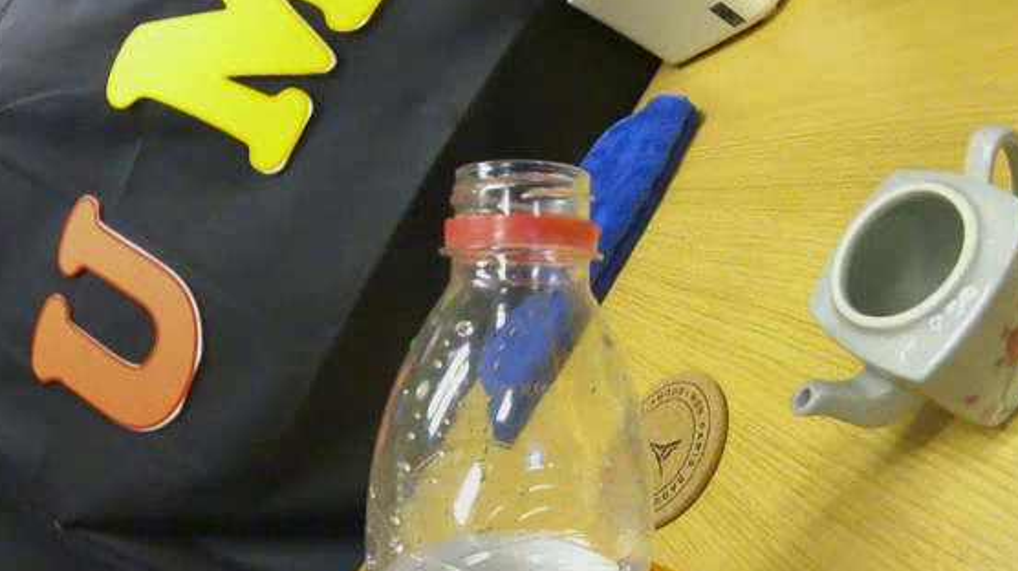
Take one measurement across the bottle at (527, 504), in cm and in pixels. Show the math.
Real size ≈ 5.2 cm
Endpoints: (368, 500), (650, 508)
Size in pixels = √((650 − 368)² + (508 − 500)²) = 282 px
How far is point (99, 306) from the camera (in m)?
0.61
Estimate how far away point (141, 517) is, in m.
0.67
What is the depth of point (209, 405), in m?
0.65
